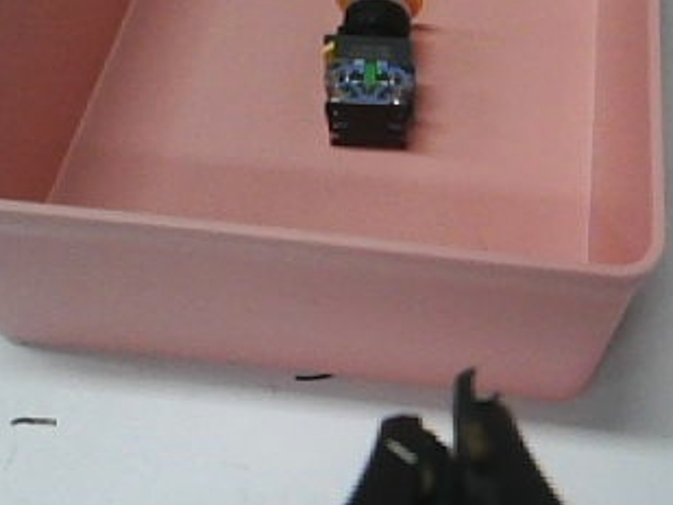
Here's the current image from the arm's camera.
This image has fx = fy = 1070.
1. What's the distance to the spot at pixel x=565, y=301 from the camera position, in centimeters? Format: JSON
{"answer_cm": 31.1}
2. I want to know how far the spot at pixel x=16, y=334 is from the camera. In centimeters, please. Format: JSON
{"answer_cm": 40.2}
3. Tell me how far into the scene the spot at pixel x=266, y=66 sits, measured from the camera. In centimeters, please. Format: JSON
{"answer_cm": 48.0}
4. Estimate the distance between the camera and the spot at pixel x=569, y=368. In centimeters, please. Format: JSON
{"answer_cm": 35.5}
